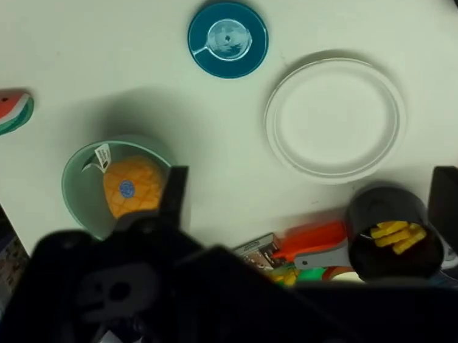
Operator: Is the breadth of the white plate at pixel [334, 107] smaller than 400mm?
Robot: yes
